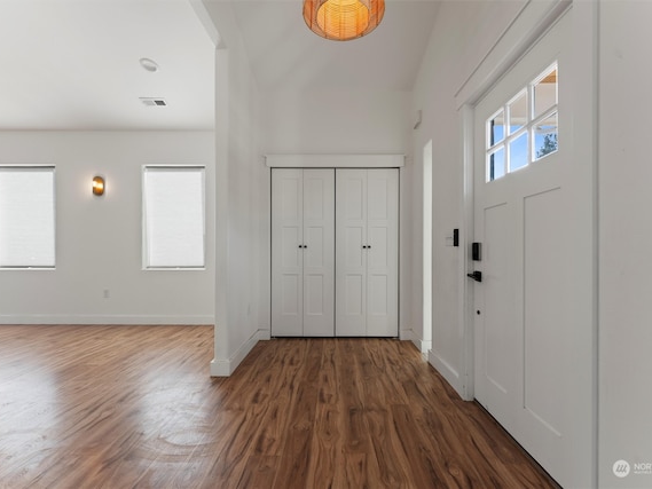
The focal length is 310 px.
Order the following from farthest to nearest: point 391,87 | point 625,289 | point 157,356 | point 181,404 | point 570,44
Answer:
point 391,87 > point 157,356 > point 181,404 > point 570,44 > point 625,289

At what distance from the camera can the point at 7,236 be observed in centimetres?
457

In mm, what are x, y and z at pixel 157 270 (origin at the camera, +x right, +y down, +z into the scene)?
(-2421, 379, 4457)

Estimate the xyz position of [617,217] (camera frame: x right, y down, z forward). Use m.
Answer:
(0.96, -0.09, 1.00)

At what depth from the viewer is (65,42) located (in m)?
3.17

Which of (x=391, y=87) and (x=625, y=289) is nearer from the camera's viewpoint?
(x=625, y=289)

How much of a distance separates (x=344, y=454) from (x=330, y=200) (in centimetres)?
269

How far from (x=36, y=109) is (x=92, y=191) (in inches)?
46.0

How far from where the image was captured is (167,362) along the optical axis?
2.94m

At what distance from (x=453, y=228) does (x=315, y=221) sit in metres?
1.75

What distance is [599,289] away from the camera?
1064 millimetres

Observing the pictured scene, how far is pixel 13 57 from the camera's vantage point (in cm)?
334

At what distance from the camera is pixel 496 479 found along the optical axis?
1373mm

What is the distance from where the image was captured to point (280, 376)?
258 centimetres

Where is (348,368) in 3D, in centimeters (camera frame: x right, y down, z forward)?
(21, 111, 275)

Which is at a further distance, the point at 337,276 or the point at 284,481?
the point at 337,276

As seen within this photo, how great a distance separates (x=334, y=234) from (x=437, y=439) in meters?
2.42

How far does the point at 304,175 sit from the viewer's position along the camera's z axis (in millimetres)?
3720

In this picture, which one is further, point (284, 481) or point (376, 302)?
point (376, 302)

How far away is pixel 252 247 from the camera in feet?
11.4

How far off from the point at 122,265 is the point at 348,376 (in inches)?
148

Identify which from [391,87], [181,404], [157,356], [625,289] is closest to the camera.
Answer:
[625,289]

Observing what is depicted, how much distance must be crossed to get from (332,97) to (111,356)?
12.3 ft
